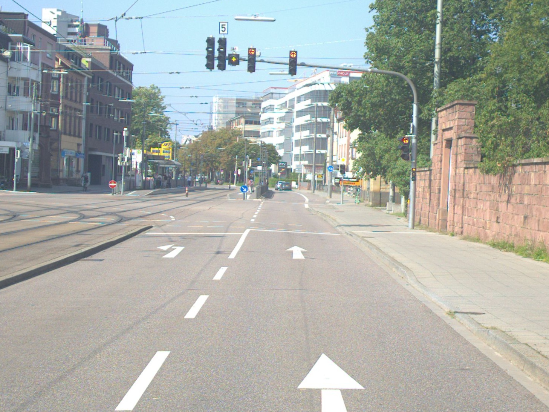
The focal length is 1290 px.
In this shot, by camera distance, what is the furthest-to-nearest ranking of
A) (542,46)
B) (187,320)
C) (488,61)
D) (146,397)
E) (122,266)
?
(488,61), (542,46), (122,266), (187,320), (146,397)

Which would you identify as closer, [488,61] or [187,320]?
[187,320]

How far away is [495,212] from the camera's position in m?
32.1

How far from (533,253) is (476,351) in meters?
14.6

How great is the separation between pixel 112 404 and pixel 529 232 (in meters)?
19.3

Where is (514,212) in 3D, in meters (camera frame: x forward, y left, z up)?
(29.36, -5.46, -0.14)

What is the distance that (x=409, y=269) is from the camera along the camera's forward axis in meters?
22.4

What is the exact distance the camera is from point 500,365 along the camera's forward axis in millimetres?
10897

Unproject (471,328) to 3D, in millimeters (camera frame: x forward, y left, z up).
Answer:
(14059, -2146, -1329)

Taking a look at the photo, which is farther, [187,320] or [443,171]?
[443,171]

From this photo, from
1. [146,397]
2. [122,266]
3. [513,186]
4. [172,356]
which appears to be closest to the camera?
[146,397]

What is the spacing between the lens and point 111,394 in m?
9.59

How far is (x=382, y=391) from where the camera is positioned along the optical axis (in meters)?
9.82

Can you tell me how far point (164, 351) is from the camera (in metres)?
11.9

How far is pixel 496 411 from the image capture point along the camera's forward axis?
8922 mm

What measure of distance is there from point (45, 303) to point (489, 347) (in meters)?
6.42

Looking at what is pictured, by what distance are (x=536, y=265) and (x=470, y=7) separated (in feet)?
100

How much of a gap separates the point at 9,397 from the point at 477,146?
27.4 m

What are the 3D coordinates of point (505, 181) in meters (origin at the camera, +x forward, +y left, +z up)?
(30.64, -5.49, 0.57)

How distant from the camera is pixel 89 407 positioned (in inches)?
354

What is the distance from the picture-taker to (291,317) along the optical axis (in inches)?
593

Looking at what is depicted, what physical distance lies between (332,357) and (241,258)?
15015 mm

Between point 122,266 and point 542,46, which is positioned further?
point 542,46
